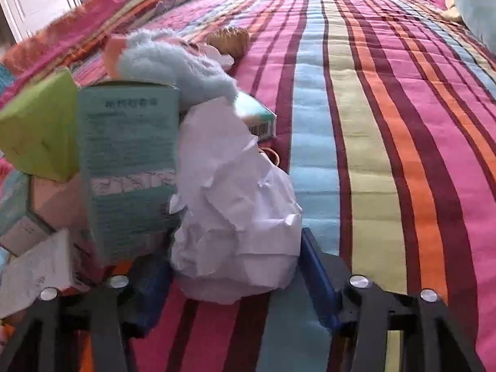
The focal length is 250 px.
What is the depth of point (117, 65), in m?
0.123
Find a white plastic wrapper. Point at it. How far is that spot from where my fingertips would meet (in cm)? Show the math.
Where the fingertips would meet: at (242, 239), depth ≈ 12.9 cm
White plastic wrapper: at (235, 247), depth ≈ 9.4 cm
Ahead = object depth - fingertip depth = 9.4 - 12.9 = -3.5 cm
Right of the fingertips ≈ -0.3 cm
Down from the fingertips ≈ -0.7 cm
Distance = √(ahead² + right² + down²) = √((-3.5)² + (-0.3)² + (-0.7)²) = 3.6 cm
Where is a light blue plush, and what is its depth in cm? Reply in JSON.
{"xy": [149, 59], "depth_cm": 11.8}
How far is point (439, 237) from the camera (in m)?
0.103
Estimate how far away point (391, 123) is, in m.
0.169
